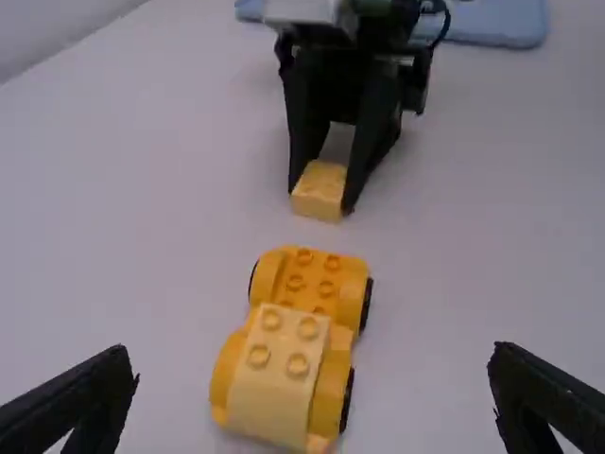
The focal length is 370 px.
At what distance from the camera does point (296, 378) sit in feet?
0.47

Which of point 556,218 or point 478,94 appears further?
point 478,94

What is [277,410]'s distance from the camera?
14.1 centimetres

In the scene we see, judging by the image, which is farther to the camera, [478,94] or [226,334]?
[478,94]

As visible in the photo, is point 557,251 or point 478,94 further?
point 478,94

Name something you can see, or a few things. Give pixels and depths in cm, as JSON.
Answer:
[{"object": "pale yellow block", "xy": [275, 374], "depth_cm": 14.5}]

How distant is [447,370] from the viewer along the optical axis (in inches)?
7.15

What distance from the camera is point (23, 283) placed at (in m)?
0.22

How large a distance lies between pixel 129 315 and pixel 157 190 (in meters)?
0.10

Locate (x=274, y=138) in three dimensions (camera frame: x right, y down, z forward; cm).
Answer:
(-3.1, -7.8, 31.3)

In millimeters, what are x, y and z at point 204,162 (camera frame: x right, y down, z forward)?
(-85, -55, 295)

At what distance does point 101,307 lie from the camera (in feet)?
0.69

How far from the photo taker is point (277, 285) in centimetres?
18.9

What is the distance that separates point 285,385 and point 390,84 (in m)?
0.18

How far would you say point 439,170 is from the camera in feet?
0.92

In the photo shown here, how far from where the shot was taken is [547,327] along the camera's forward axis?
194 mm

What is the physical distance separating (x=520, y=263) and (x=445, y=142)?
0.406 feet

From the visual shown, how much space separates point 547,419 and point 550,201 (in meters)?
0.23
